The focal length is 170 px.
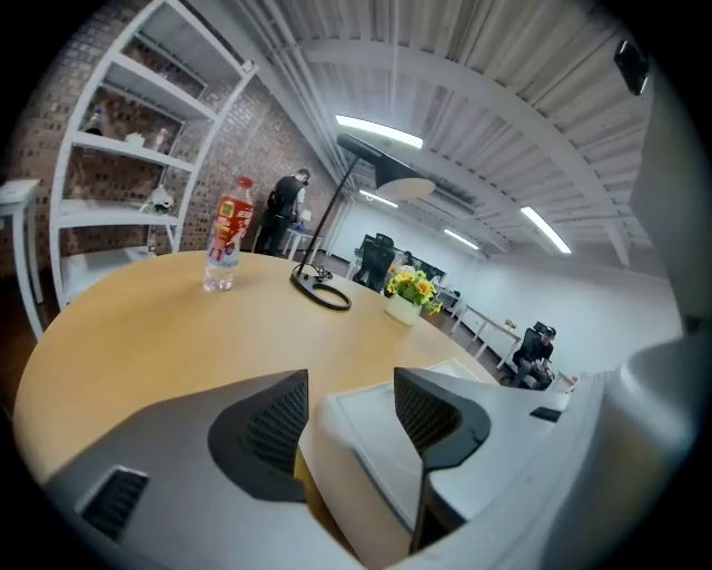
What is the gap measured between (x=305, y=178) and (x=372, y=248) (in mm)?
1542

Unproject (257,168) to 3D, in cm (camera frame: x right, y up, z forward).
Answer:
(-147.9, 171.1, 202.2)

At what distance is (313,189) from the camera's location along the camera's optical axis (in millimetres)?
3779

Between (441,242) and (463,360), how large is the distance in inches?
212.40

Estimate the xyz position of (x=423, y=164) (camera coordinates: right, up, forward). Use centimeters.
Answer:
(117.9, 209.2, 249.4)

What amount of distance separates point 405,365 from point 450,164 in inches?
134.67

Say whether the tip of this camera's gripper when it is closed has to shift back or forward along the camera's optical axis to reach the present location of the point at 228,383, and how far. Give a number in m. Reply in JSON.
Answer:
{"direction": "forward", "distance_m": 0.035}

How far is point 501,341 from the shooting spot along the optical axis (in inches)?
113.89

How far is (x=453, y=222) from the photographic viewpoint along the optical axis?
421.7 cm

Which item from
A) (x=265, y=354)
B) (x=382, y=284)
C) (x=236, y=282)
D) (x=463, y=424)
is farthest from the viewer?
(x=382, y=284)

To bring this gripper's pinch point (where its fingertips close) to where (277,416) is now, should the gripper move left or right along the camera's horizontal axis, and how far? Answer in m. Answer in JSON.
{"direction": "left", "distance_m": 0.044}

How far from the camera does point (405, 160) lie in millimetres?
2822

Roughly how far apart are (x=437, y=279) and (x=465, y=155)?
12.089 ft

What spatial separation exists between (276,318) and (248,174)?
2.70 m

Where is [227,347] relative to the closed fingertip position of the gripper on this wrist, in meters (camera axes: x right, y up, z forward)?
(-0.182, -0.035, 0.077)

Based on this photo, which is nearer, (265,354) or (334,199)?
(265,354)

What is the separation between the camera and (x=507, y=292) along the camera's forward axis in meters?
3.44

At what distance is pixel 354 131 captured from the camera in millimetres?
2461

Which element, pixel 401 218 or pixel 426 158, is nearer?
pixel 426 158

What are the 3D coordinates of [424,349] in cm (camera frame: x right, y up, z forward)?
(19.6, -19.1, 44.6)

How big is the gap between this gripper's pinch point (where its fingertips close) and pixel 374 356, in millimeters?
234

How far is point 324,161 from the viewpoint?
3421 mm

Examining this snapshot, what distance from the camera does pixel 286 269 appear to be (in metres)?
0.57

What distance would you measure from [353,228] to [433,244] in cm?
264.4

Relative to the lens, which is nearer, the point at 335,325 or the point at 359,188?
the point at 335,325

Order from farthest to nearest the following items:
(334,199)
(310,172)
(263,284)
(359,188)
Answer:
(359,188)
(310,172)
(334,199)
(263,284)

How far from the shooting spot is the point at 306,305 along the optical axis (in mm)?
400
